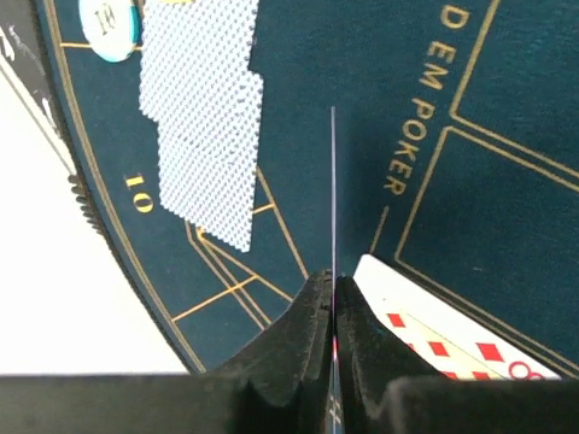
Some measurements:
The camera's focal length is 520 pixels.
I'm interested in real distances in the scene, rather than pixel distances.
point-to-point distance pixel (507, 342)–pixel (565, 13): 11.3 cm
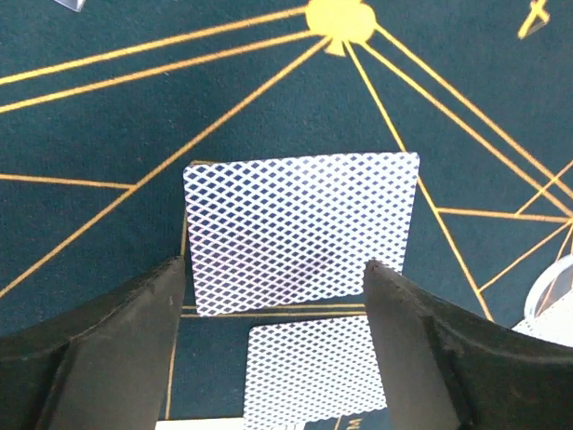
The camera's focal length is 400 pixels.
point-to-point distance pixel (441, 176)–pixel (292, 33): 8.4 cm
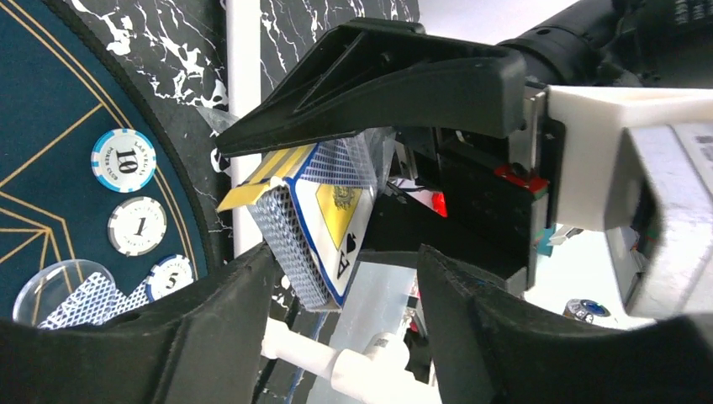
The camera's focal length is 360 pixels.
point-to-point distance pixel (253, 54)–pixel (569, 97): 24.0 cm
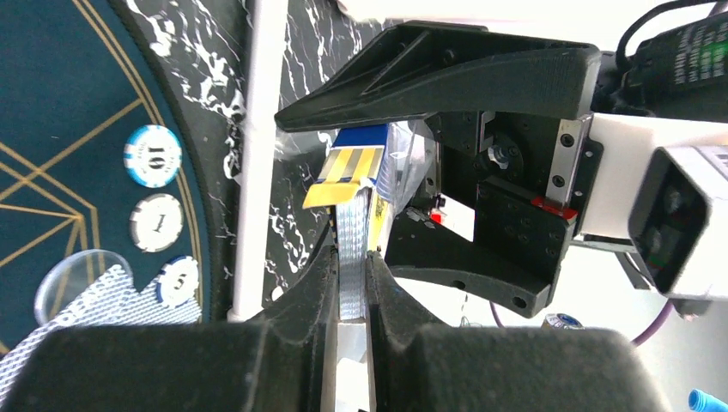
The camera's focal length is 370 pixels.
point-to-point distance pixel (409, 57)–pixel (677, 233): 12.2 cm
